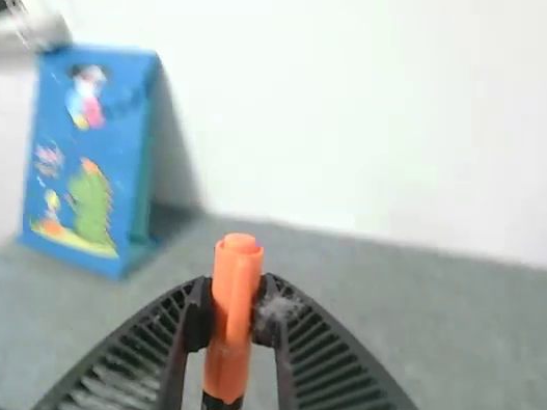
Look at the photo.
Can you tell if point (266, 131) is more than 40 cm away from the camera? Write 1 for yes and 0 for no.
1
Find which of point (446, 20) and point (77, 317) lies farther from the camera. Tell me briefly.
The more distant is point (77, 317).
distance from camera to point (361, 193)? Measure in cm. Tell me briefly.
Roughly 53.0 cm.
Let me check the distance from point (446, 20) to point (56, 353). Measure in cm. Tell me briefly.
Approximately 49.2 cm.
